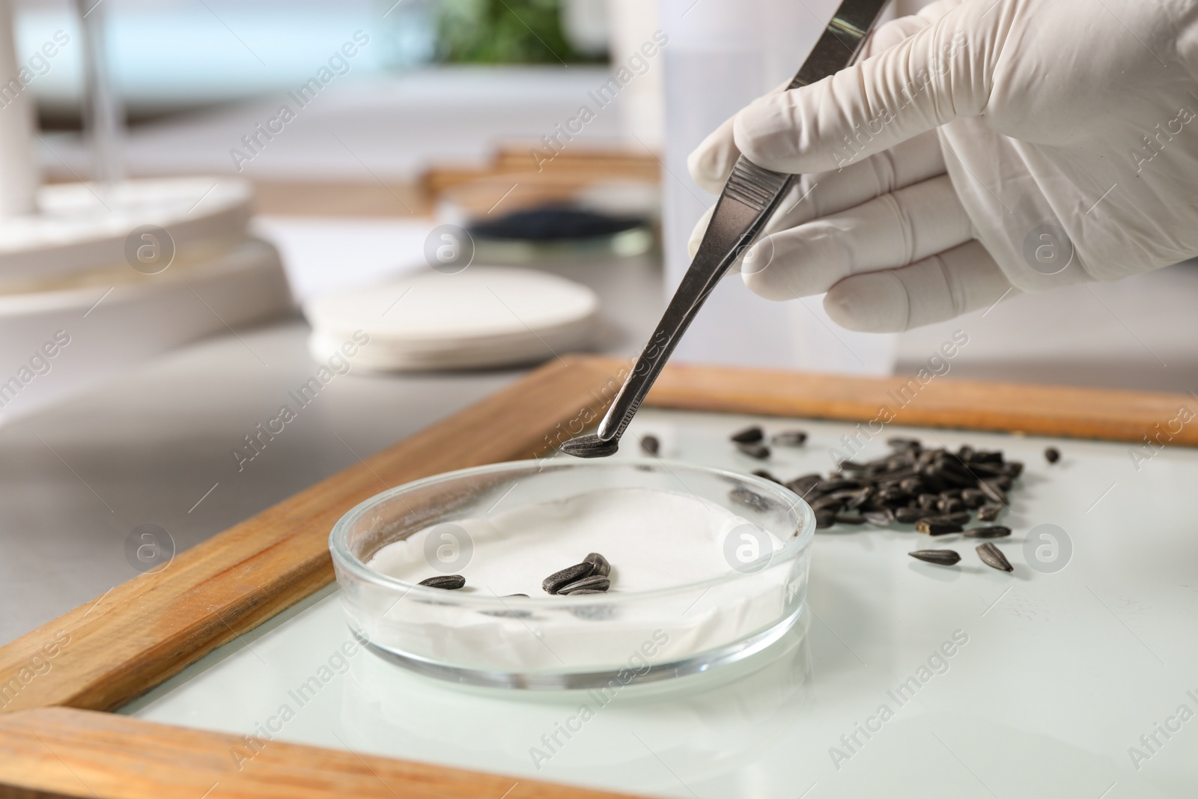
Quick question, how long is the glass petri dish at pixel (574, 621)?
3.7 in
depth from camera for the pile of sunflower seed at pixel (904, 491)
16.8 in
